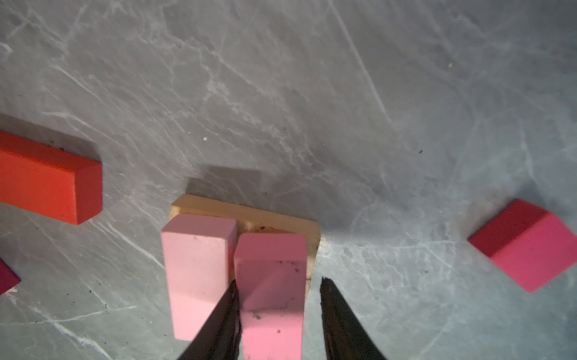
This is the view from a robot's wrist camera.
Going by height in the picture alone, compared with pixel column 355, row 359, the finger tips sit higher.
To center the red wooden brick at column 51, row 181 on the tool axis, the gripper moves 11.1 cm to the left and 4.1 cm up.
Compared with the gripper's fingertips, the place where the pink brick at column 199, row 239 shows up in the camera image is higher.
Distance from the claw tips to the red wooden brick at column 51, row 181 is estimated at 12.1 cm.
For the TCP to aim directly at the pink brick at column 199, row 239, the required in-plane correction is 3.4 cm to the left and 2.7 cm up.
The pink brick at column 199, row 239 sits 8.5 cm from the camera.
